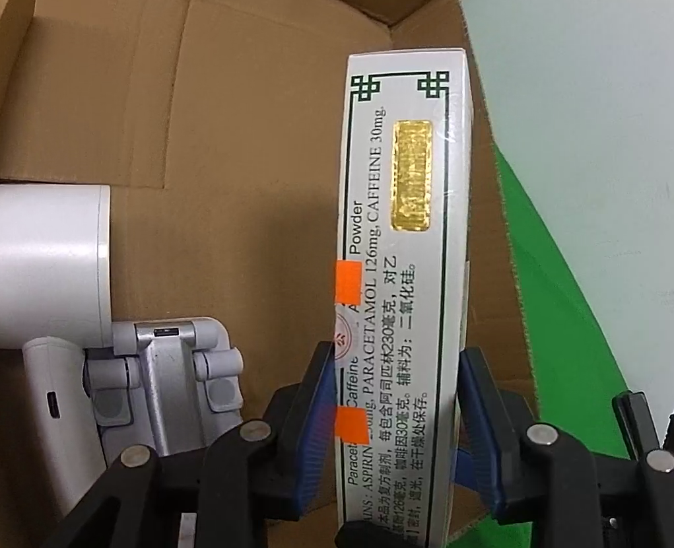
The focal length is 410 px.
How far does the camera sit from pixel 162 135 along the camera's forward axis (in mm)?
185

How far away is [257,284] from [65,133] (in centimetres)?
12.5

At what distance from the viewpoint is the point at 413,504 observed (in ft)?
0.362

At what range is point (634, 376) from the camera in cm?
46.4

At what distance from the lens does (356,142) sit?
11.5 cm

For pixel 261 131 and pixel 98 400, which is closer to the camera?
pixel 98 400

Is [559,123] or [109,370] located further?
[559,123]

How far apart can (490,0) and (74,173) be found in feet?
2.618

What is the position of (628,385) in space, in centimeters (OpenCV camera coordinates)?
(41.8, 17.5, 47.1)

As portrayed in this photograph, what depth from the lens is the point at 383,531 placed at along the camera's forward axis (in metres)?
0.110

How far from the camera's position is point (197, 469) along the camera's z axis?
0.258 ft

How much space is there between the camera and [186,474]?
3.03 inches

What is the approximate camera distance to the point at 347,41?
27.0cm

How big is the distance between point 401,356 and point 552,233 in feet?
1.867

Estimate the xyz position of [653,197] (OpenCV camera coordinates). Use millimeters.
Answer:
(434, -102, 431)

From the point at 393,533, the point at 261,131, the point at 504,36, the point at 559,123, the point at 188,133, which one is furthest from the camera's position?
the point at 504,36

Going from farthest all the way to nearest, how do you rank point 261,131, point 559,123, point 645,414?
point 559,123 → point 645,414 → point 261,131

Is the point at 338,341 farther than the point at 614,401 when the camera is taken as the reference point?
No

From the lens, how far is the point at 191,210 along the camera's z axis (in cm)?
19.0

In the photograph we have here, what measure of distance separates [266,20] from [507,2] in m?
0.623

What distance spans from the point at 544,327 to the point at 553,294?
0.252 feet

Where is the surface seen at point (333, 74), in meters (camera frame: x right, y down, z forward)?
(-0.006, -0.136, 0.258)

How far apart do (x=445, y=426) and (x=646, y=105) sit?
58.4 cm
